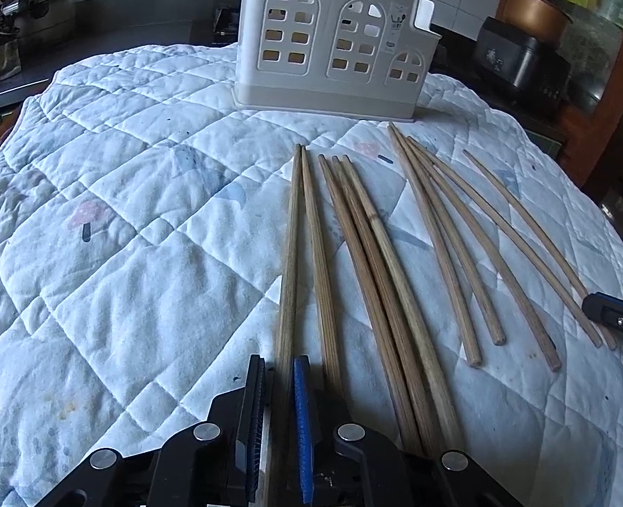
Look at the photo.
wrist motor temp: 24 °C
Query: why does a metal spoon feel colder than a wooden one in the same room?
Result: Metal conducts heat away from your hand faster than wood does.
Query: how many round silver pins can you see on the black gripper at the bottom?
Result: four
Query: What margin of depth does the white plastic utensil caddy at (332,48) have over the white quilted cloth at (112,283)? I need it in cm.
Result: 12.2 centimeters
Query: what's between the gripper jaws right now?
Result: a thin wooden stick
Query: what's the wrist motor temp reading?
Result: The wrist motor is at 24 °C.
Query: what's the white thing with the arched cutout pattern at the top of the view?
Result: a plastic basket
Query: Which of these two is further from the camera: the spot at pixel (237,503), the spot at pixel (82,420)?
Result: The spot at pixel (82,420)
